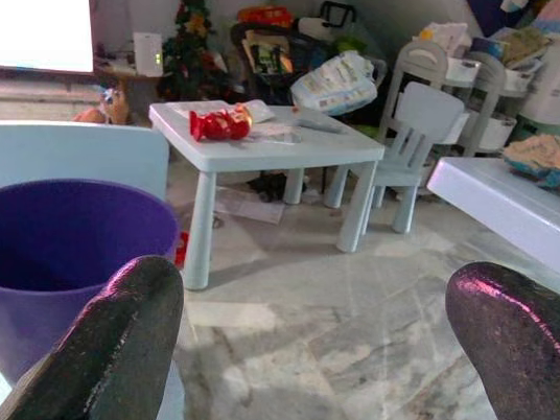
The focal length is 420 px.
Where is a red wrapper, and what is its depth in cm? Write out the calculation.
Pixel: (219, 125)
Edge pixels: (191, 128), (251, 120)
Apparent size = sqrt((251 - 191)^2 + (128 - 120)^2) = 61 px
True size: about 18.1 cm
Depth = focal length * true size / apparent size = 420 * 18.1 / 61 = 124.6 cm
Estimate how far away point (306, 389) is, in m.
1.102
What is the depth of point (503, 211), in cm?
48.9
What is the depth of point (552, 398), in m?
0.068
